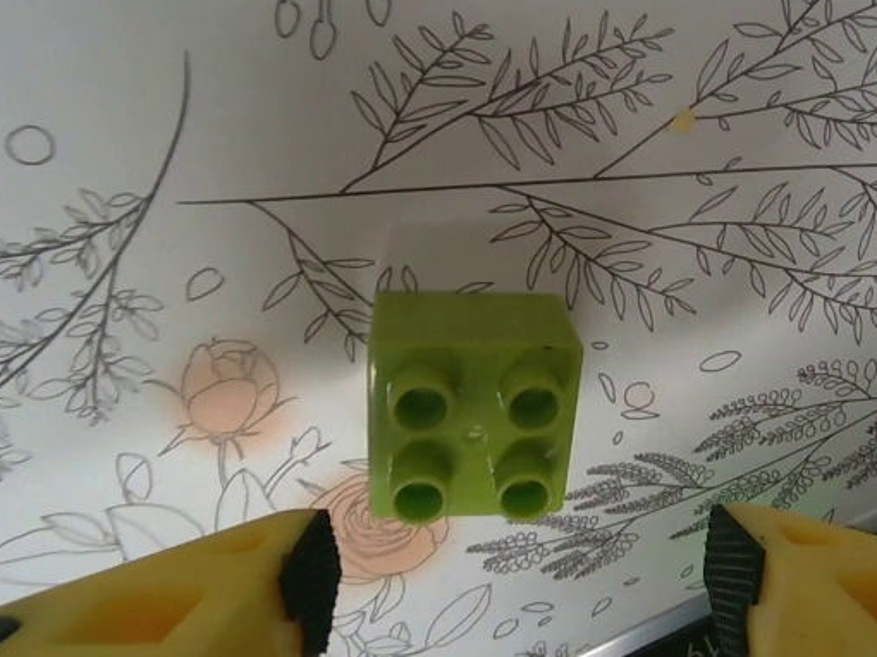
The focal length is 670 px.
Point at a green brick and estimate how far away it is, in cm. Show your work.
Pixel: (473, 372)
Opposite edges: (475, 294), (475, 513)
Size in the image = 513 - 294 = 219 px
True size ≈ 3.5 cm
Depth = focal length × true size / size in the image = 670 × 3.5 / 219 = 10.7 cm
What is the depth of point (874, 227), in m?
0.12
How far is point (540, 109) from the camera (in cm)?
10.4
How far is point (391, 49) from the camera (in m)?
0.10
